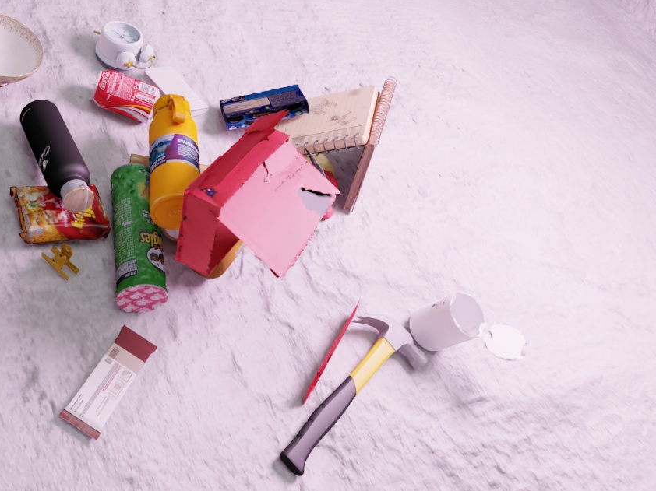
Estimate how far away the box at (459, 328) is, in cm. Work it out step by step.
Endpoints: (408, 326), (525, 340)
True span ≈ 19.0 cm
Apparent span = √((525 − 408)² + (340 − 326)²) = 118 px
Focal length ≈ 710 px
Depth = focal length × true span / apparent span = 710 × 19.0 / 118 = 114.3 cm
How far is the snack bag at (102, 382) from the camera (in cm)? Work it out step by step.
Endpoints: (139, 335), (77, 428)
True span ≈ 14.4 cm
Apparent span = √((139 − 77)² + (428 − 335)²) = 112 px
Depth = focal length × true span / apparent span = 710 × 14.4 / 112 = 91.3 cm
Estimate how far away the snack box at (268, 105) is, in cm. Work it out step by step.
Endpoints: (221, 116), (306, 98)
True span ≈ 15.6 cm
Apparent span = √((306 − 221)² + (116 − 98)²) = 87 px
Depth = focal length × true span / apparent span = 710 × 15.6 / 87 = 127.3 cm
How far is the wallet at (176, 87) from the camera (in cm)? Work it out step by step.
Endpoints: (153, 66), (201, 115)
True span ≈ 12.2 cm
Apparent span = √((201 − 153)² + (115 − 66)²) = 69 px
Depth = focal length × true span / apparent span = 710 × 12.2 / 69 = 125.5 cm
